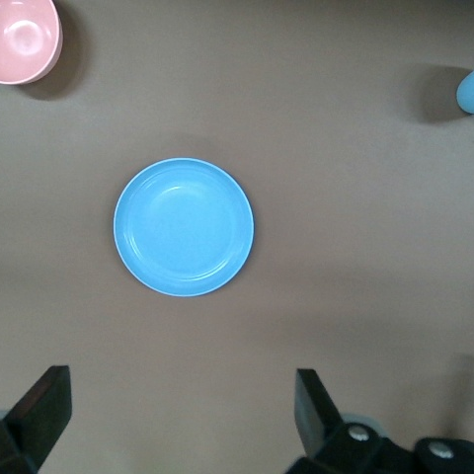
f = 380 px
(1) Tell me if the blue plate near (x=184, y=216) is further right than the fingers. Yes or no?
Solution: No.
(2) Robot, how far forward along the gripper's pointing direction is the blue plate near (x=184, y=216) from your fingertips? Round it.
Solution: About 40 cm.
